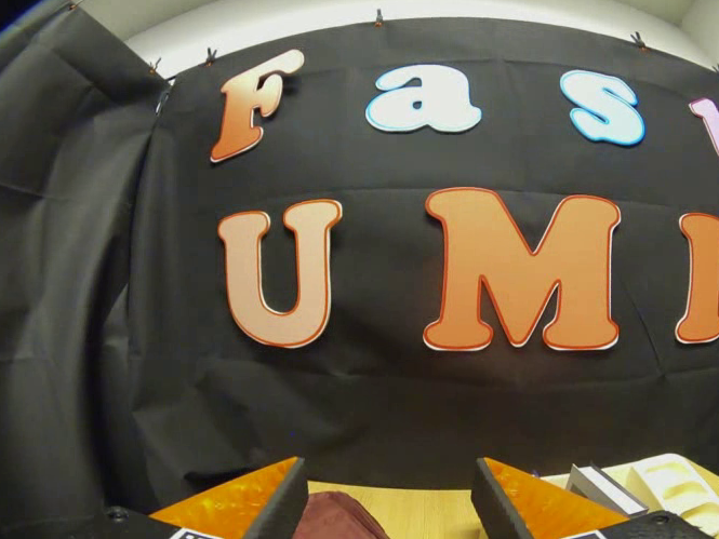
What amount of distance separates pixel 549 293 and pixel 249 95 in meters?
0.850

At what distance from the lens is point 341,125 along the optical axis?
66.6cm

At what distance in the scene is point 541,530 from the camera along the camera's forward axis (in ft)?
0.188

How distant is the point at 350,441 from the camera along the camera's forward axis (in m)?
0.639

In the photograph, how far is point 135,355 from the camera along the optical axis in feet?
2.188

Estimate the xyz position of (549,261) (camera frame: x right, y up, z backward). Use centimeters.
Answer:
(32.7, 2.2, -53.4)

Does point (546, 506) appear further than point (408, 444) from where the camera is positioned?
No

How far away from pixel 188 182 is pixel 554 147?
0.816 meters

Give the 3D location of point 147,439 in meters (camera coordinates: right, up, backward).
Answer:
(-0.496, -0.416, -0.588)

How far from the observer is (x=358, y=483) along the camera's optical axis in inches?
25.19

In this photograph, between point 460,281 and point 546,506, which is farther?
point 460,281

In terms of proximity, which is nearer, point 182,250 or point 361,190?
point 361,190

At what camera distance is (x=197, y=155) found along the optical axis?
77.1cm

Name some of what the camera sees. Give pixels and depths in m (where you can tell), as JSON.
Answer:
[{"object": "bookshelf", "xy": [675, 488]}, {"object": "book", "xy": [606, 488]}, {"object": "wooden table", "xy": [442, 521], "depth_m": 0.488}]

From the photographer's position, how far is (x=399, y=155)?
2.033 feet

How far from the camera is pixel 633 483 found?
308mm

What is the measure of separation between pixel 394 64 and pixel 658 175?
0.622 m

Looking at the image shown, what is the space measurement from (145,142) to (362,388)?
0.972 metres
